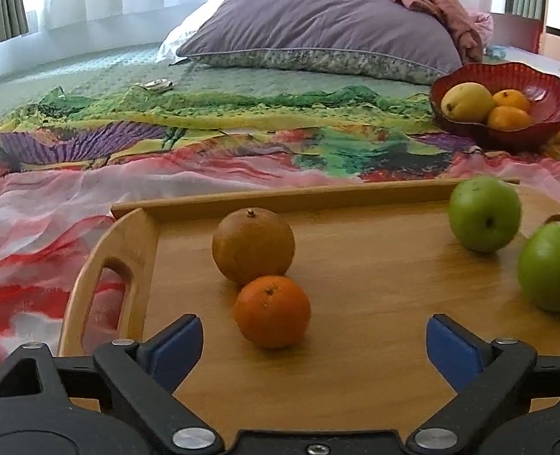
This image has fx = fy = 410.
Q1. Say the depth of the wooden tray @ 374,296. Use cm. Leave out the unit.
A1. 25.1

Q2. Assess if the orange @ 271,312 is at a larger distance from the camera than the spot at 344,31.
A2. no

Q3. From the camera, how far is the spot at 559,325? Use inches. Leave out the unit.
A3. 8.4

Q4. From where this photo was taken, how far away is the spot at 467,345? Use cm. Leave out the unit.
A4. 10.3

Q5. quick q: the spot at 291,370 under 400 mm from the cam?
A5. yes

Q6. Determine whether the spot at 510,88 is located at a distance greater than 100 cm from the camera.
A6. no

